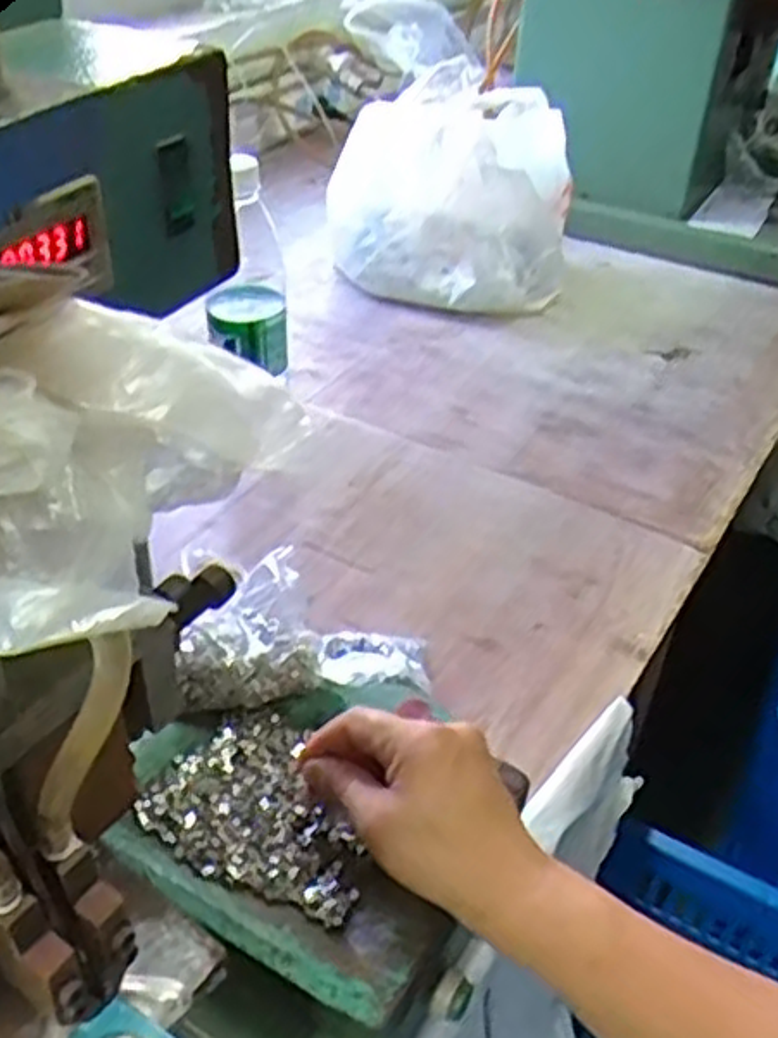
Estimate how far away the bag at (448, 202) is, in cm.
99.2
